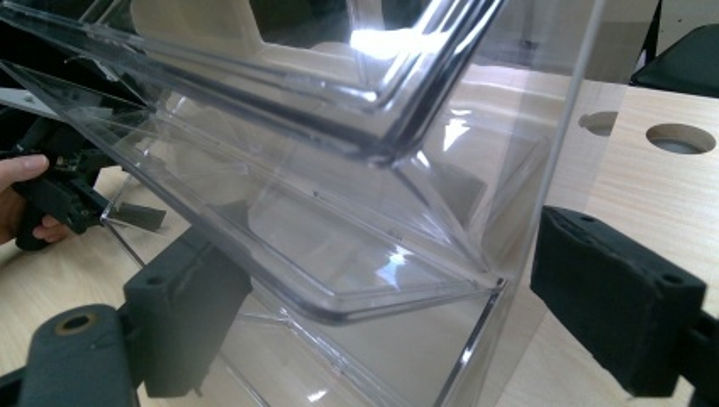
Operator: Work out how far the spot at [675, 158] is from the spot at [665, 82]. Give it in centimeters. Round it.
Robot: 72 centimeters or so.
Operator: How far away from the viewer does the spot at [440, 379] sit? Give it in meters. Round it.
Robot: The spot at [440, 379] sits about 0.22 meters away.
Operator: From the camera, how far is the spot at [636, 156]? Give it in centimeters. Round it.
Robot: Looks like 33 centimeters.
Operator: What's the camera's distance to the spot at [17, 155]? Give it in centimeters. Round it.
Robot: The camera is 31 centimeters from the spot at [17, 155].
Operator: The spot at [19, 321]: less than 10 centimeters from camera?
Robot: No
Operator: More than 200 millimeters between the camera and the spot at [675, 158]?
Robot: Yes
